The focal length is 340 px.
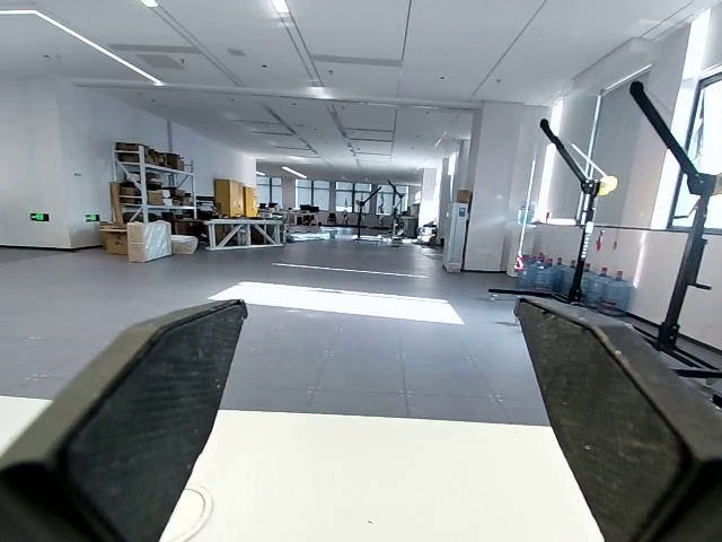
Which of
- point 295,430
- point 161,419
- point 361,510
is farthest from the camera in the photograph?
point 295,430

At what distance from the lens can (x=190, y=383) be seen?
0.073 metres

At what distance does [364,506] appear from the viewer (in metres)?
0.259

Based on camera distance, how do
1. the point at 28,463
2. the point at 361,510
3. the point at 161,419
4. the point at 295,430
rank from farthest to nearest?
the point at 295,430
the point at 361,510
the point at 161,419
the point at 28,463

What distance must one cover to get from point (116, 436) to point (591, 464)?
0.276 feet

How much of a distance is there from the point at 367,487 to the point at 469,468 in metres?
0.095

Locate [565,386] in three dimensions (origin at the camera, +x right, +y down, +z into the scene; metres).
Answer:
(0.041, 0.021, 0.075)

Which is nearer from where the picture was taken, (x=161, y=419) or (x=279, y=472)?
(x=161, y=419)

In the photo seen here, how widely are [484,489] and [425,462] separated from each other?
0.052 metres

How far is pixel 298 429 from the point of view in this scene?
1.118 ft

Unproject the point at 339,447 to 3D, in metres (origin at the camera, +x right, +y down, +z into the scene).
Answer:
(-0.034, 0.150, 0.321)

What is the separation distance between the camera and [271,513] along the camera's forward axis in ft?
0.814

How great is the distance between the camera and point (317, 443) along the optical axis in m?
0.324

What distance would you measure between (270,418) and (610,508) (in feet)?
1.133

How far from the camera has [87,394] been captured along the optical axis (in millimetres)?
51

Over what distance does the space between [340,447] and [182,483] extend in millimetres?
272

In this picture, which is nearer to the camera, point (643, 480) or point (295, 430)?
point (643, 480)

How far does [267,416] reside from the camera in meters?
0.360

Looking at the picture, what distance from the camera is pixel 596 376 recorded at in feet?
0.215

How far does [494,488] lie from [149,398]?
0.300m

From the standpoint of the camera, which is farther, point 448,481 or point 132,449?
point 448,481

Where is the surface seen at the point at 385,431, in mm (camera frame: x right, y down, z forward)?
(10, 146, 348)

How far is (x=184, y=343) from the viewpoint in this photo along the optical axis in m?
0.070
